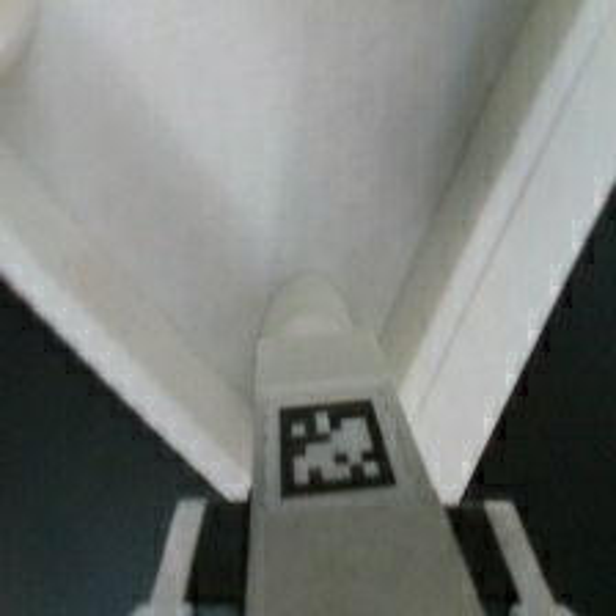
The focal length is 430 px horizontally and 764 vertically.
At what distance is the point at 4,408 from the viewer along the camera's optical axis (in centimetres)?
14.6

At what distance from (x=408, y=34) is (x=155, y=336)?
0.313 feet

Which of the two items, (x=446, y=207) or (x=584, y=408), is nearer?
(x=446, y=207)

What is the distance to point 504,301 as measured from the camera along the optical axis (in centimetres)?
12.5

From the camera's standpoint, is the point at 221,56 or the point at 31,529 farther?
the point at 31,529

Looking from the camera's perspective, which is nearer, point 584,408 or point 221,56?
point 221,56

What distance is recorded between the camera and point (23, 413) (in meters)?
0.15

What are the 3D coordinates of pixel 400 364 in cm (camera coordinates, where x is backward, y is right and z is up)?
(-13.2, 2.7, -1.0)

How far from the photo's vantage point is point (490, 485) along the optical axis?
16.6 cm

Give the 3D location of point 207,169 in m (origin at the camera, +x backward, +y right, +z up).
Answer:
(-0.138, -0.033, 0.024)

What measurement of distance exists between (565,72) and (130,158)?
0.414 feet

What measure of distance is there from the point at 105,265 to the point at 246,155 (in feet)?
0.16

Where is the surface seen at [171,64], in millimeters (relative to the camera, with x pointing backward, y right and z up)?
(-132, -43, 41)

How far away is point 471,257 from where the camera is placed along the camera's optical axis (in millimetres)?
123

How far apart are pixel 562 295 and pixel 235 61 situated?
122 millimetres

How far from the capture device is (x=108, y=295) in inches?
5.10

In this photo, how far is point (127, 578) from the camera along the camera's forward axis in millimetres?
160

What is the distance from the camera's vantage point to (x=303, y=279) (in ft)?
0.47

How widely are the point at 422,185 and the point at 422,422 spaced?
45mm

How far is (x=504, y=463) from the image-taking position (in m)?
0.17

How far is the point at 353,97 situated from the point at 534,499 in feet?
0.37
